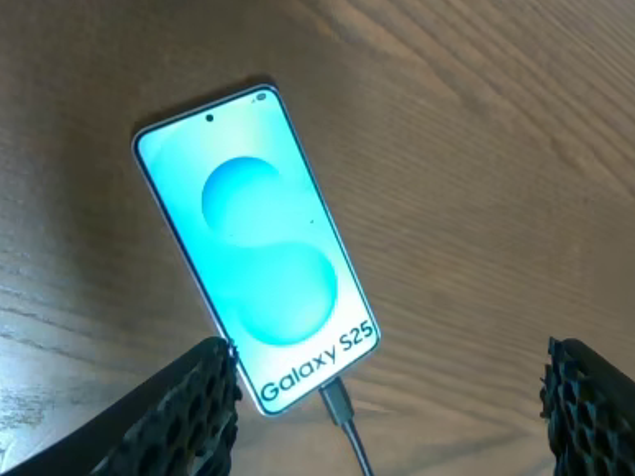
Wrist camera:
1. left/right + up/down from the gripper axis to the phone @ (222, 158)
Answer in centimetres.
It's 7.4 centimeters to the left and 2.3 centimeters down.
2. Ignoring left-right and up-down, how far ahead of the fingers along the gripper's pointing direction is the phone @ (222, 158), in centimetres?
Still 14.7 centimeters.
